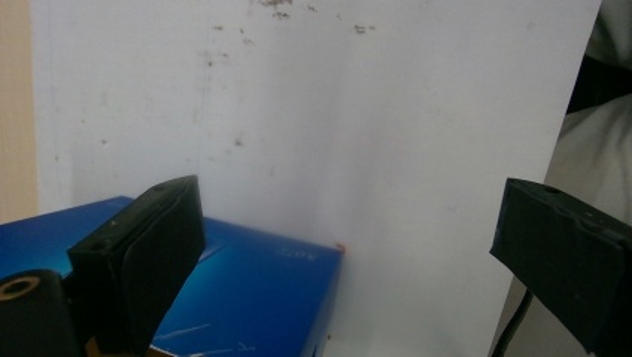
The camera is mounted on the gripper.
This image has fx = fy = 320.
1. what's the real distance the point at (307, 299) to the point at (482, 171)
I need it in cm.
Approx. 16.9 centimeters.
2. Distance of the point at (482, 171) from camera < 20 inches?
Yes.
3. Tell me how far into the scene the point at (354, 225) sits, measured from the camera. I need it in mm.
Approx. 289 millimeters.
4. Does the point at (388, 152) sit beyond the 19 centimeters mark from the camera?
Yes.
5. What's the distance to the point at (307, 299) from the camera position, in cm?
Approx. 21.8 centimeters.
